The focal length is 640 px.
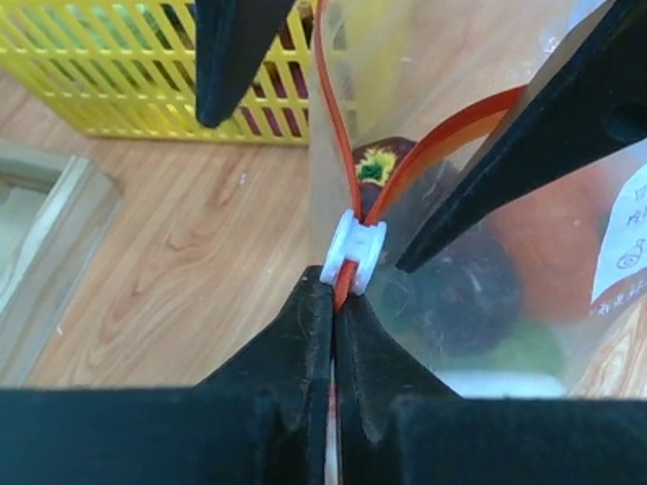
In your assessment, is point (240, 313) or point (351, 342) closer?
point (351, 342)

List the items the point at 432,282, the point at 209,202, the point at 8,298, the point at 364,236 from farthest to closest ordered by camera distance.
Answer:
the point at 209,202 → the point at 8,298 → the point at 432,282 → the point at 364,236

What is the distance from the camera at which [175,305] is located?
0.436 m

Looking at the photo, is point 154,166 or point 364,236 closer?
point 364,236

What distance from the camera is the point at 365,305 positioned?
0.398 ft

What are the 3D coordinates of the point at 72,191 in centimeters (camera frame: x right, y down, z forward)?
(-17.0, -3.5, 43.3)

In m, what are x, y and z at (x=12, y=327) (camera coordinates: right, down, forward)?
(-0.197, 0.054, 0.409)

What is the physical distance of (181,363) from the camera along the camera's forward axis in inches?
16.35

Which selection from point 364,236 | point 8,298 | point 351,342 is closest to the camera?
point 351,342

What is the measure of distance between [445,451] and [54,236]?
0.434m

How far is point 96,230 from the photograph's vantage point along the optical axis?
465mm

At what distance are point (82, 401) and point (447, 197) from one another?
12.1 centimetres

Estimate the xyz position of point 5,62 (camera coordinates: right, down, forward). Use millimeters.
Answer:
(-213, -121, 422)

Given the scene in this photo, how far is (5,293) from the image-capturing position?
0.402m

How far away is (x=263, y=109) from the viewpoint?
0.429m

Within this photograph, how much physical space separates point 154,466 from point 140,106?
446 mm

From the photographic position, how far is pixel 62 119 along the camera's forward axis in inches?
19.12

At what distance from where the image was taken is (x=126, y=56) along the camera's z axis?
38.9 cm

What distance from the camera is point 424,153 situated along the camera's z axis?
153 millimetres

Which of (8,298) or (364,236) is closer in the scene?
(364,236)

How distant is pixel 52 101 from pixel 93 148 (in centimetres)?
5.9

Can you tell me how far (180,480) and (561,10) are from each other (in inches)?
10.64

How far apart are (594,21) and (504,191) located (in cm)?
3.7
